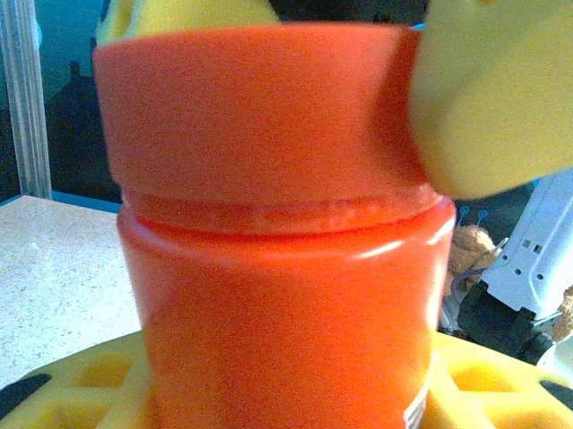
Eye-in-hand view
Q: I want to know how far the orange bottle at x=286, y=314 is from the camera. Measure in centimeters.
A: 4
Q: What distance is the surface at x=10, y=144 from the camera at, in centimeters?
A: 64
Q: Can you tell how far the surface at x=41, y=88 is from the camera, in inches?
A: 25
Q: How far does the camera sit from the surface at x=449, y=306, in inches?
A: 22
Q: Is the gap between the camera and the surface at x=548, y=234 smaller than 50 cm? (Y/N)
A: Y
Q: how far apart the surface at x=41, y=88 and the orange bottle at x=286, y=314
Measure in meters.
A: 0.77
